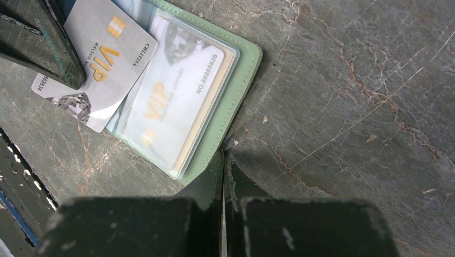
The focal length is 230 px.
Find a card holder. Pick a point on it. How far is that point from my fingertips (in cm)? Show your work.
Where the fingertips would meet: pixel (223, 155), depth: about 15.0 cm
Card holder: pixel (190, 149), depth: about 14.9 cm
Forward = object depth - fingertip depth = 14.9 - 15.0 = -0.1 cm
Right of the fingertips: about -2.2 cm
Down from the fingertips: about -0.4 cm
Distance = sqrt(forward^2 + right^2 + down^2) = sqrt((-0.1)^2 + (-2.2)^2 + (-0.4)^2) = 2.2 cm
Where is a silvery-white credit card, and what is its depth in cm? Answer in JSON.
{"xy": [114, 45], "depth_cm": 15.0}
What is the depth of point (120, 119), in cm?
16.7
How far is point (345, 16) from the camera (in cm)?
11.4
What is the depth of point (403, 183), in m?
0.123
